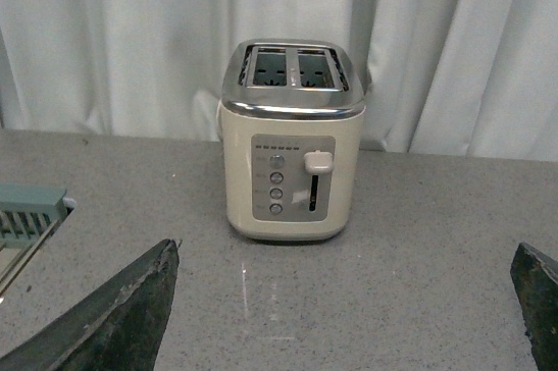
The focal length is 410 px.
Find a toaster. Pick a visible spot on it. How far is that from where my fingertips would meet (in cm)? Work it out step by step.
Where the fingertips would meet: pixel (343, 249), depth ~ 10.2 cm
Toaster: pixel (276, 179), depth ~ 42.8 cm
Forward = object depth - fingertip depth = 42.8 - 10.2 = 32.6 cm
Right of the fingertips ~ -3.7 cm
Down from the fingertips ~ -1.4 cm
Distance = sqrt(forward**2 + right**2 + down**2) = sqrt(32.6**2 + (-3.7)**2 + (-1.4)**2) = 32.8 cm
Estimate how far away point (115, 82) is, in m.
0.661
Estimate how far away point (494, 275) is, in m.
0.470
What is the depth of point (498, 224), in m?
0.553
